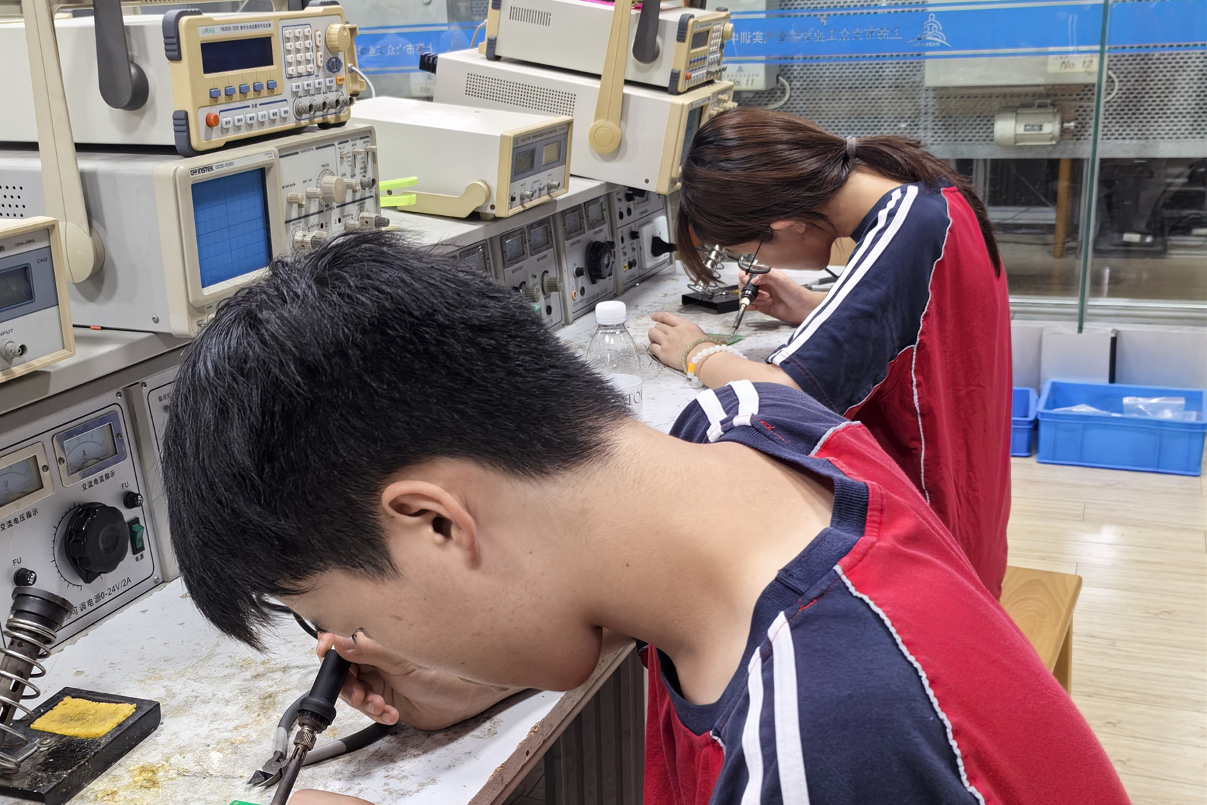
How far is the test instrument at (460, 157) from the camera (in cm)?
205.5
